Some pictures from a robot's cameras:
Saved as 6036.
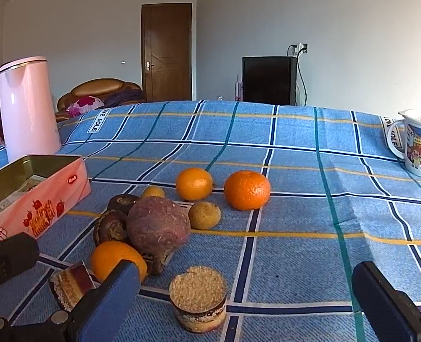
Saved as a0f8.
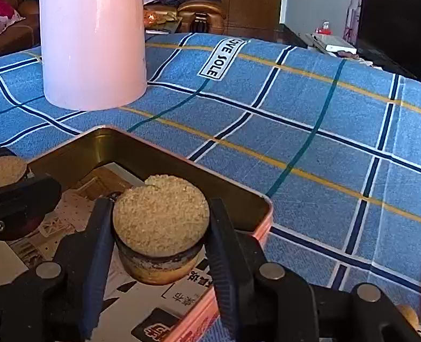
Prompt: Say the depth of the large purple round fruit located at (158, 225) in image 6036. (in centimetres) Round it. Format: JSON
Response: {"estimate_cm": 18}

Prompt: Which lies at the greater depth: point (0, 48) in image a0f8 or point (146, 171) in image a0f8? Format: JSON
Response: {"estimate": "point (0, 48) in image a0f8"}

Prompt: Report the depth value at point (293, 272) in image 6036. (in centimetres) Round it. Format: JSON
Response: {"estimate_cm": 17}

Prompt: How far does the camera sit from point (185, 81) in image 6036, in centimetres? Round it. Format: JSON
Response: {"estimate_cm": 448}

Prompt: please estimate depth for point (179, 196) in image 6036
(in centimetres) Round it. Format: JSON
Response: {"estimate_cm": 28}

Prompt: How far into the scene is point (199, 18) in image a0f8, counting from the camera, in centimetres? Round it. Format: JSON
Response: {"estimate_cm": 304}

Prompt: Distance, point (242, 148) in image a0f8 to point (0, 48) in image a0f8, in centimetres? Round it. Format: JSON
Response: {"estimate_cm": 228}

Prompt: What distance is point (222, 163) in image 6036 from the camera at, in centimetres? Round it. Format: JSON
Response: {"estimate_cm": 37}

